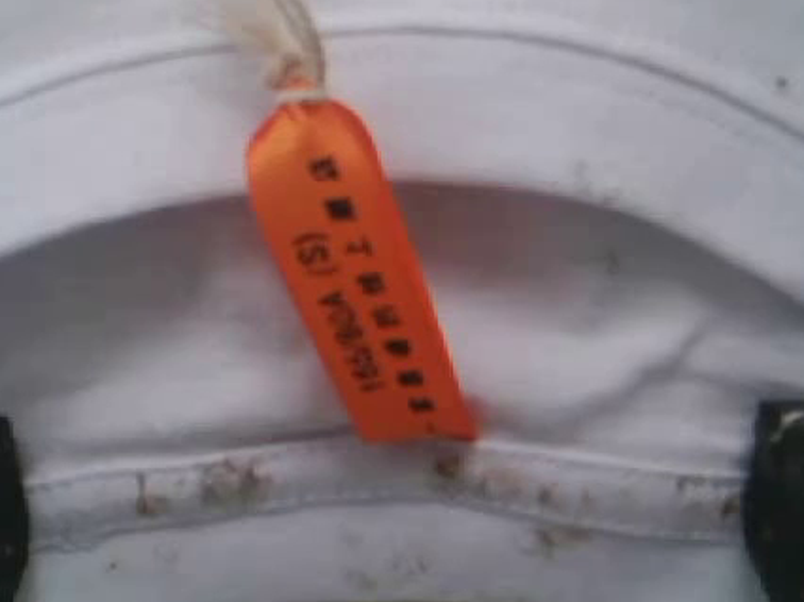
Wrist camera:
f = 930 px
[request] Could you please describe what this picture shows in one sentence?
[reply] A blurry close-up shows an orange tag with dark printed characters lying on stained white fabric with stitched seams, with dark gripper tips at the left and right edges.
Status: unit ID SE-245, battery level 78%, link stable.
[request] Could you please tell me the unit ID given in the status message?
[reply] SE-245
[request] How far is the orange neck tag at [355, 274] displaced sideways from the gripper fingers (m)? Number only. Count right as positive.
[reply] -0.004
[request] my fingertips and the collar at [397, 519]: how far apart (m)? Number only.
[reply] 0.010
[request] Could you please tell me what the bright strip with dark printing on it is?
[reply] An orange tag or label
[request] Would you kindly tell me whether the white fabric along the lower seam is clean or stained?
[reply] It is stained with brownish spots.
